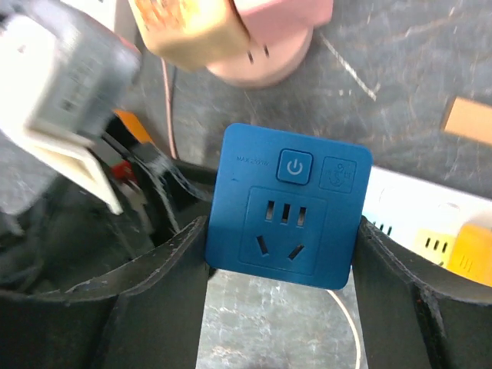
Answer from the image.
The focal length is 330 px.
Input: Pretend the robot grabs the blue cube plug at (293,177) and brings it to the white power strip at (410,205). Does the gripper carry it left or right in the frame? Format: JSON
Output: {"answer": "right"}
Input: To get to the blue cube plug at (293,177), which way along the depth axis does the white power strip at (410,205) move, closer to the camera or farther from it? Format: JSON
Output: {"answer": "closer"}
Input: Is the 9cm opening of the gripper wide enough for the blue cube plug at (293,177)? Format: JSON
Output: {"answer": true}
